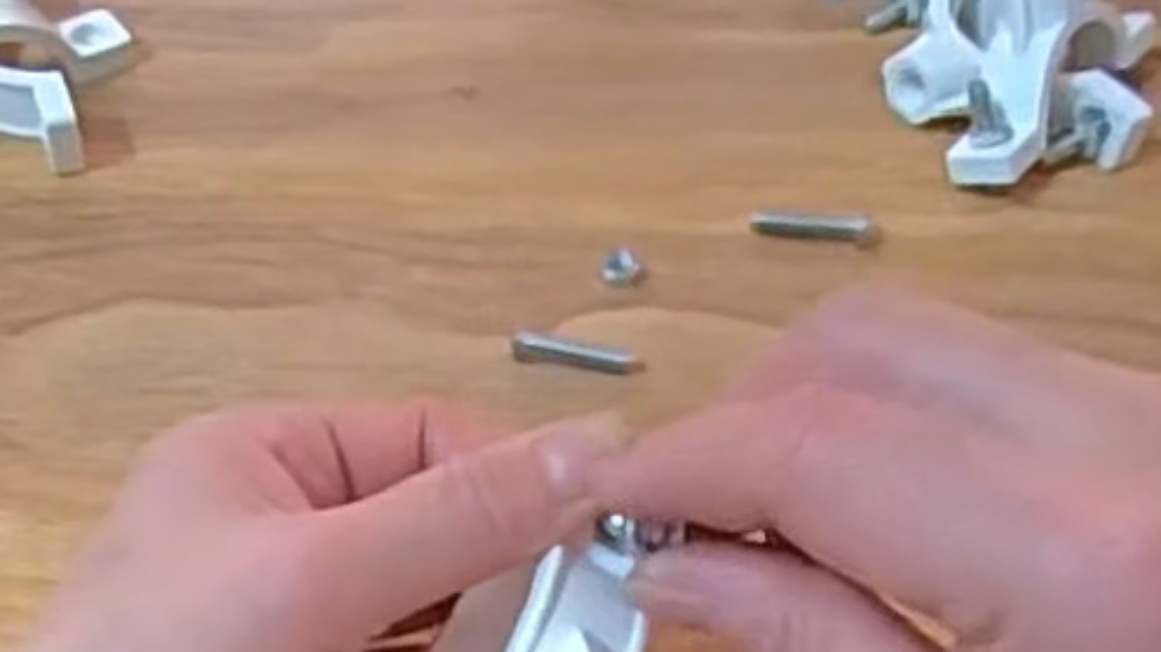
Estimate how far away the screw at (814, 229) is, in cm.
39.9
